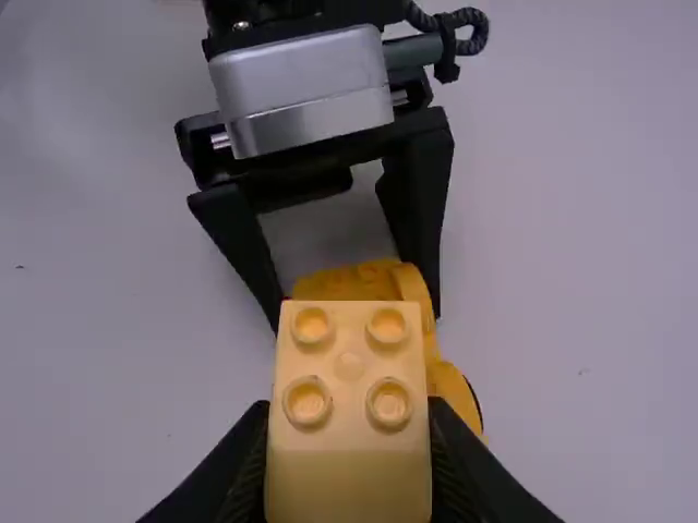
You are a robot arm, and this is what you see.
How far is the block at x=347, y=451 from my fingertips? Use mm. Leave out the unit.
9
